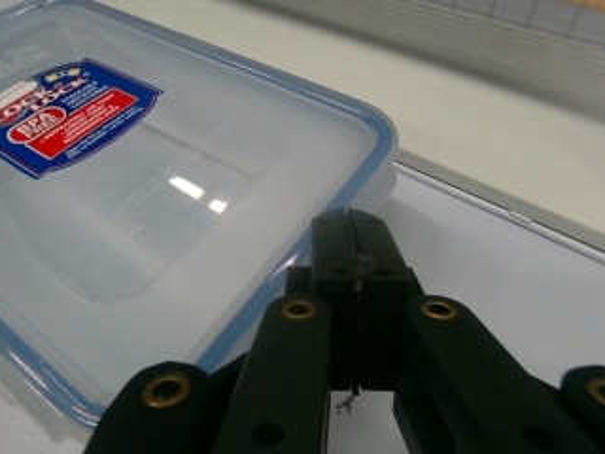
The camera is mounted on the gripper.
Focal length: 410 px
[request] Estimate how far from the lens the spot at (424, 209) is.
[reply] roughly 7.9in
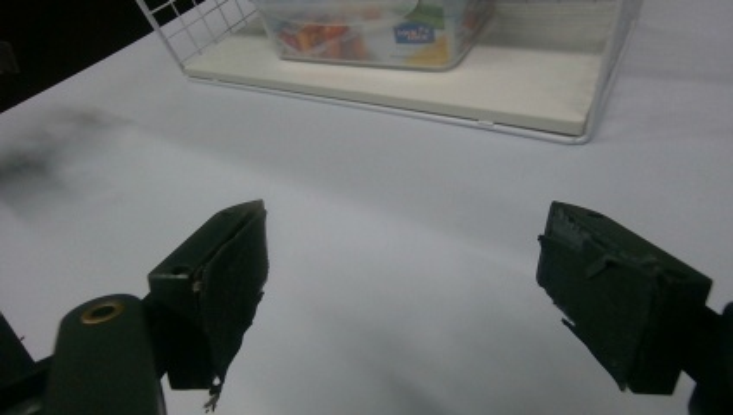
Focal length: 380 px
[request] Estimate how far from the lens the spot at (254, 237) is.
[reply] roughly 3.4in
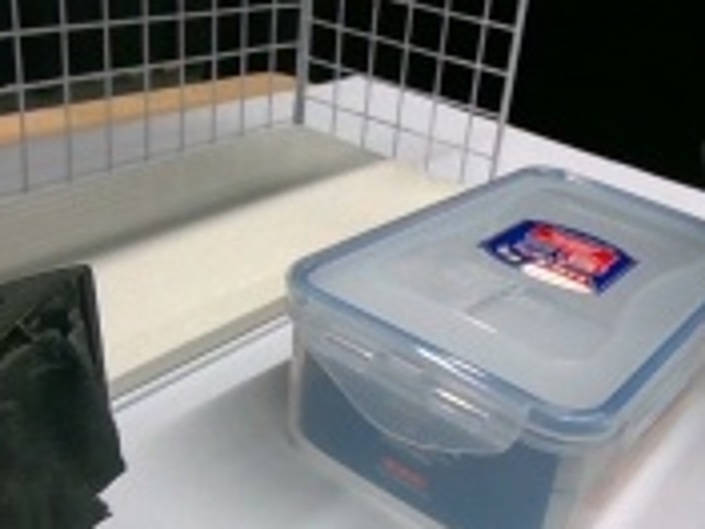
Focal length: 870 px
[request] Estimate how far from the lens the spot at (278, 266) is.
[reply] roughly 16.4in
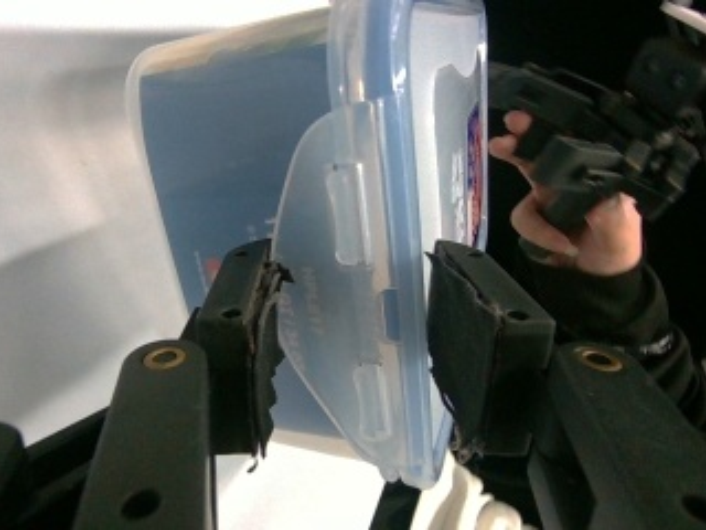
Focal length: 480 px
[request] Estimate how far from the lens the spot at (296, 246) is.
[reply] roughly 4.2in
